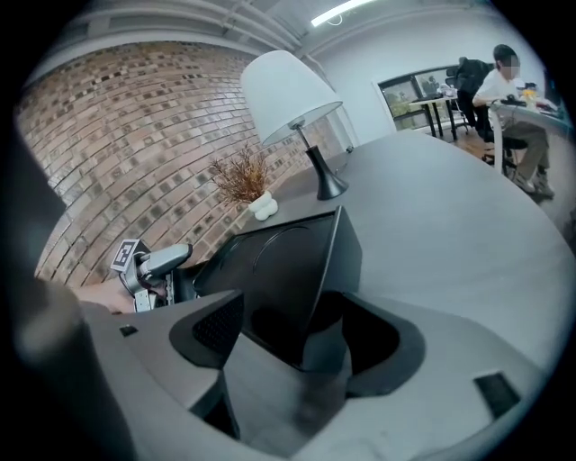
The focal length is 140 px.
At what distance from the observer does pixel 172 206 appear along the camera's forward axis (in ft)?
1.544

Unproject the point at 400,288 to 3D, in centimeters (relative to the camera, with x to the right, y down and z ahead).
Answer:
(11.7, 6.4, 11.2)

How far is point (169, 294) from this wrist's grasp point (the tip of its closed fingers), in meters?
0.219

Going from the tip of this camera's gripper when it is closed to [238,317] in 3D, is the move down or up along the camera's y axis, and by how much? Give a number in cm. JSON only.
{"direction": "down", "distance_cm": 2.2}

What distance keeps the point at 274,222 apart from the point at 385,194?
1.043 feet

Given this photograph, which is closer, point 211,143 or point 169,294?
point 169,294

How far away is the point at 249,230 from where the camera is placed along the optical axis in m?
0.519

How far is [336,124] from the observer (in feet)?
8.263

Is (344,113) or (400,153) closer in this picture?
(400,153)

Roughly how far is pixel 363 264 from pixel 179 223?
0.656 metres

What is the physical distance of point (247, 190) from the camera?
1.425ft

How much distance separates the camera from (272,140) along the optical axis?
0.322 meters

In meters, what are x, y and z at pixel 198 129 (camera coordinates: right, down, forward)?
(-0.498, -0.546, 0.566)

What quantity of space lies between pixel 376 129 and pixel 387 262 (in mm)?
3497

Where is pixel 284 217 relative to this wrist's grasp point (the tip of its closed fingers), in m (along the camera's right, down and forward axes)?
(-0.005, -0.086, 0.312)

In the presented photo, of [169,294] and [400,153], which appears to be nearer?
[169,294]

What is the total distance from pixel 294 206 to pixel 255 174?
166 millimetres

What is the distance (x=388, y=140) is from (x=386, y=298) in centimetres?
65.9

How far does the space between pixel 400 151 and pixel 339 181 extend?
0.250 m

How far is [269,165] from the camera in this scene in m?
0.954

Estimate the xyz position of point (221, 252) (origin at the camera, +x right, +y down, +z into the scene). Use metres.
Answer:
(-0.117, 0.043, 0.221)

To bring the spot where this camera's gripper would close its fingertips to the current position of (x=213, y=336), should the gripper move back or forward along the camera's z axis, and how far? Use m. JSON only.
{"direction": "back", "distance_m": 0.040}

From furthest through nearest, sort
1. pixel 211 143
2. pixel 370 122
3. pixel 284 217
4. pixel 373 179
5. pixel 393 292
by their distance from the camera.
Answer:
pixel 370 122 → pixel 211 143 → pixel 284 217 → pixel 373 179 → pixel 393 292

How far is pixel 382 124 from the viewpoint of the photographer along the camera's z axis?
2.104 meters

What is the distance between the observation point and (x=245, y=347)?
0.499 feet

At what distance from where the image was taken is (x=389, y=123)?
2.029 meters

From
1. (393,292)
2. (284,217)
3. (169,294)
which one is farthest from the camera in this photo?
(284,217)
